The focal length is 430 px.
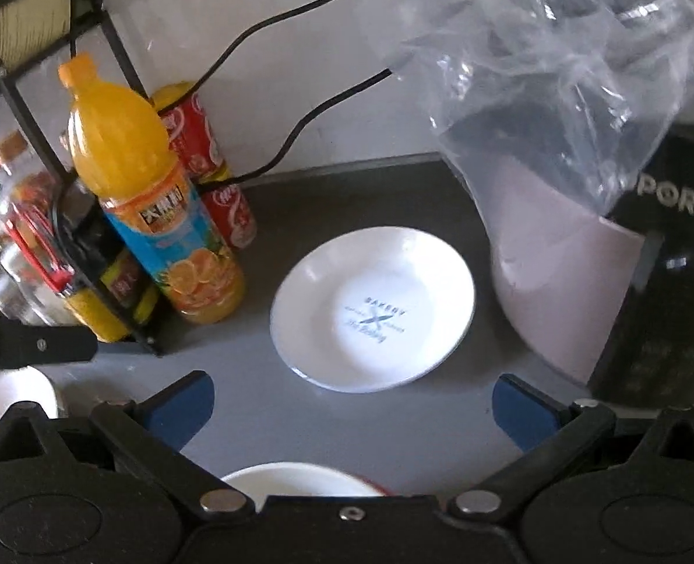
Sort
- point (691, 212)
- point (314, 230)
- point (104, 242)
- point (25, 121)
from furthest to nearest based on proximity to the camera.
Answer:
point (314, 230)
point (104, 242)
point (25, 121)
point (691, 212)

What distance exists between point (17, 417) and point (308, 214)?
0.454 meters

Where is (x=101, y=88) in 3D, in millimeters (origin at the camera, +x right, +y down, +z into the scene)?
(-189, -147, 274)

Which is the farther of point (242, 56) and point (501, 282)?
point (242, 56)

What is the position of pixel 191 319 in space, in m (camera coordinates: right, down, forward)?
(-0.161, 0.039, 0.432)

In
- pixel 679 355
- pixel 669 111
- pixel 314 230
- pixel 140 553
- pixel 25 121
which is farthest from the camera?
pixel 314 230

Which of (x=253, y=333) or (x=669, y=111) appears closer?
(x=669, y=111)

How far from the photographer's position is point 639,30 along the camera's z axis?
0.121 m

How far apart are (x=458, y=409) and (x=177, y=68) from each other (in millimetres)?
432

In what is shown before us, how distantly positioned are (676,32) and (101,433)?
0.721 ft

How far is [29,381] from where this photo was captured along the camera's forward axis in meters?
0.407

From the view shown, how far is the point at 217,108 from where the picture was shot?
1.445 ft

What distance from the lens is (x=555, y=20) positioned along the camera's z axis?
0.498 feet

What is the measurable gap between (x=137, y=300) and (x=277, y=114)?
0.246 m

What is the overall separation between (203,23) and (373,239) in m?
0.282

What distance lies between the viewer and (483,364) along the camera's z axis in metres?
0.340

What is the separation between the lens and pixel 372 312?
39.8 cm

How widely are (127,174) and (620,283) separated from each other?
342 millimetres

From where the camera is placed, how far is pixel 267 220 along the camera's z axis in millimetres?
523

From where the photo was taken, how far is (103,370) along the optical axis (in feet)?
1.414

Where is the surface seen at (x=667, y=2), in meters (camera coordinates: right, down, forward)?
(0.133, -0.114, 0.115)

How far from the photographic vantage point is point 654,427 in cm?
6.8
